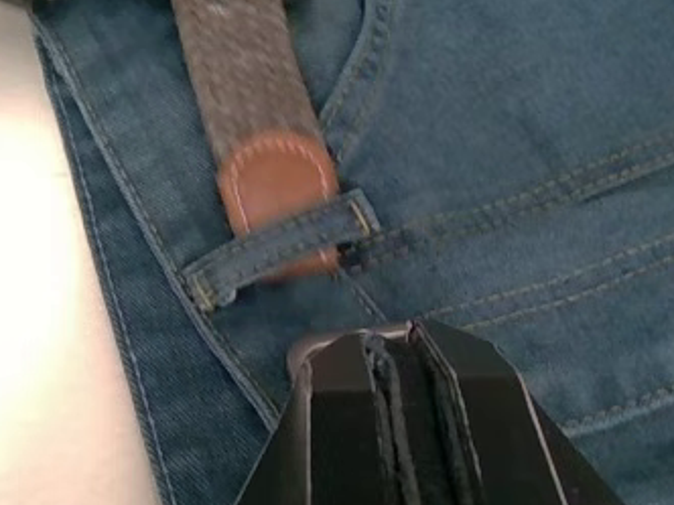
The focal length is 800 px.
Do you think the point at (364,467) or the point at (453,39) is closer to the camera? the point at (364,467)
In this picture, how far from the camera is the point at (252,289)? roughly 19.1 centimetres
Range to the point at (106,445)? roughly 17.8 centimetres
